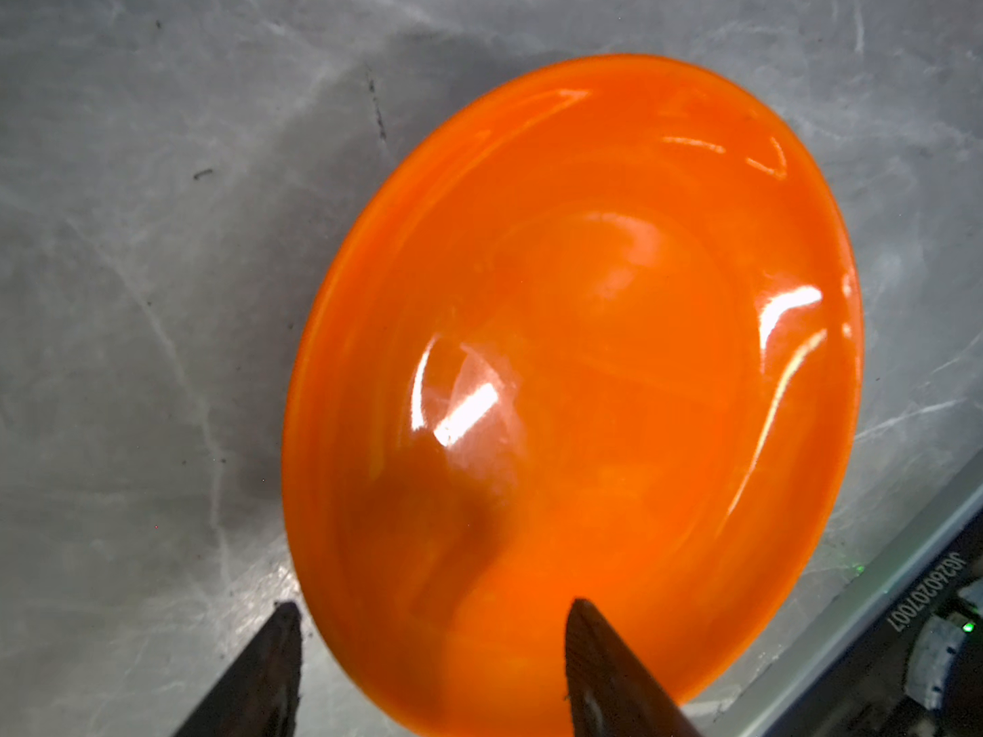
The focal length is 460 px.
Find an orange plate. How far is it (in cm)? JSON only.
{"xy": [571, 413], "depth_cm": 12.4}
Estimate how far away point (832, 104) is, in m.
0.151
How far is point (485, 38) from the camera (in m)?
0.119
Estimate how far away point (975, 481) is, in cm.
19.8
